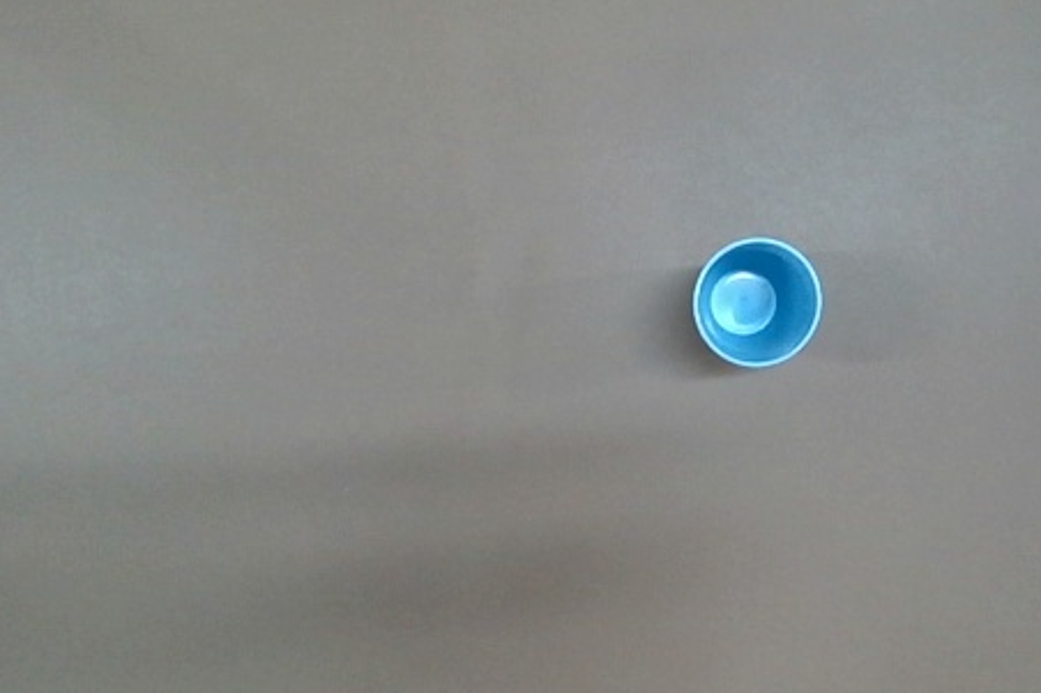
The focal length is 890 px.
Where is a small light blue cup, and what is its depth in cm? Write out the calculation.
Location: (761, 295)
Edges: (757, 238), (757, 367)
Apparent size = 367 - 238 = 129 px
True size ≈ 8.7 cm
Depth = focal length · true size / apparent size = 890 · 8.7 / 129 = 60.0 cm
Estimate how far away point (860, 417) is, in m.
0.66
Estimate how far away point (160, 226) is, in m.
0.66
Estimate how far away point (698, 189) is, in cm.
64.1
